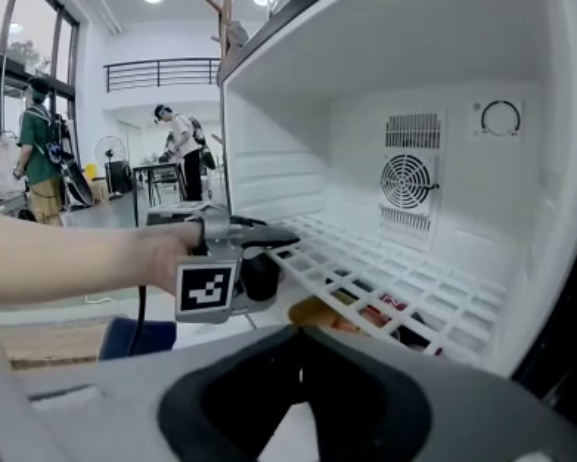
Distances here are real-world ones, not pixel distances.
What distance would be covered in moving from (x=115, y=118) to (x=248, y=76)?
22.107ft

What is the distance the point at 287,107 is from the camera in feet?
1.143

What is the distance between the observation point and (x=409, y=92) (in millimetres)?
253

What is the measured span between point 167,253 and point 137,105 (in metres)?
6.804

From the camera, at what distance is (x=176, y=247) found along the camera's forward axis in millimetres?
208

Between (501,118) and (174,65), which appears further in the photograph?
(174,65)

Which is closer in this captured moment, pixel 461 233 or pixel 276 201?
pixel 461 233

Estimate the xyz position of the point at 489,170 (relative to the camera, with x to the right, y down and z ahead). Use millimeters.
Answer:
(237, -68, 200)

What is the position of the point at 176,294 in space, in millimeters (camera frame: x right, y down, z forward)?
(-95, 54, 177)

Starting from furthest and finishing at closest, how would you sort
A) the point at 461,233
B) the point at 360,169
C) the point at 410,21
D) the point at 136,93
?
1. the point at 136,93
2. the point at 360,169
3. the point at 461,233
4. the point at 410,21

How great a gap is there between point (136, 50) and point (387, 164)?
23.035 ft

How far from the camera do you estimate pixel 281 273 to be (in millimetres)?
273

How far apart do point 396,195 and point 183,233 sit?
298mm

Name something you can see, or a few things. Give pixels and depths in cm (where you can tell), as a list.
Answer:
- shelf [406,281]
- dial [501,117]
- fan vent [406,180]: 29.6 cm

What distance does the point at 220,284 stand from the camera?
0.641 ft

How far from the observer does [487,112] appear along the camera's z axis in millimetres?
181

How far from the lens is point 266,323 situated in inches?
15.47

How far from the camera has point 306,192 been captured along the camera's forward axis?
1.396 ft
